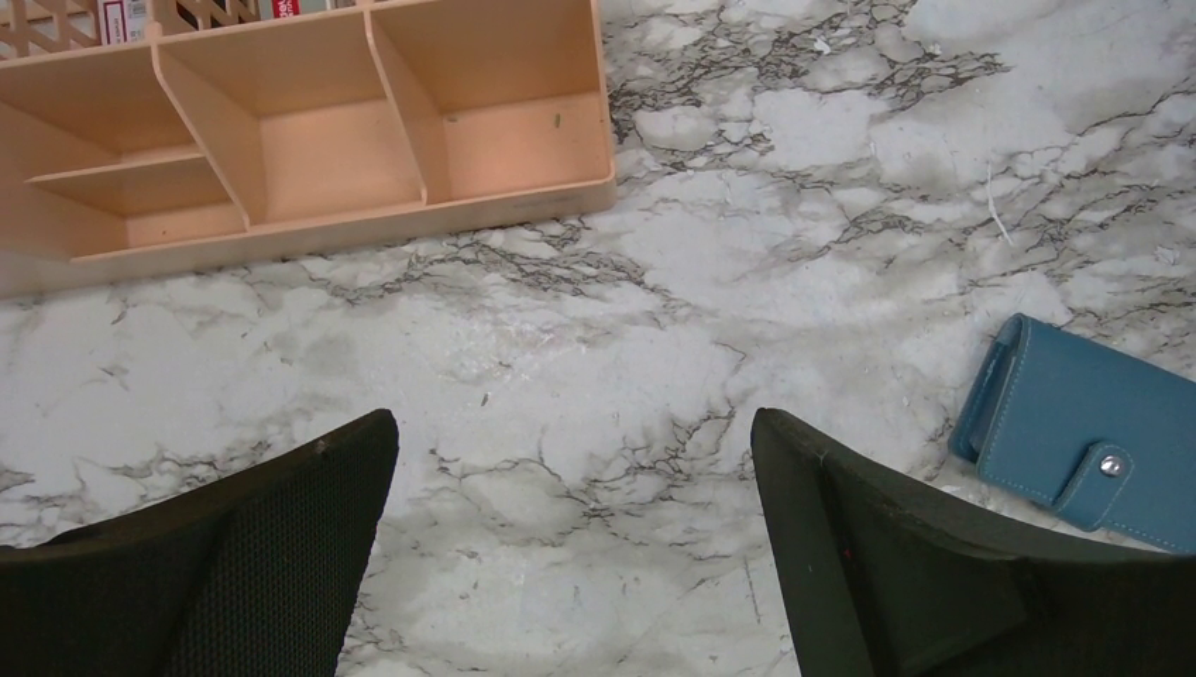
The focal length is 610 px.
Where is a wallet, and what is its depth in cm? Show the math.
Pixel: (1074, 433)
Opposite edges: (1063, 519), (1126, 355)
Apparent size = √((1126 − 1063)² + (519 − 355)²) = 176 px
Physical size ≈ 7.9 cm
Depth = focal length × physical size ÷ apparent size = 610 × 7.9 ÷ 176 = 27.4 cm
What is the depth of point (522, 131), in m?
0.304
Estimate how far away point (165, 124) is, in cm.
28.2
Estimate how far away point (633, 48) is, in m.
0.306
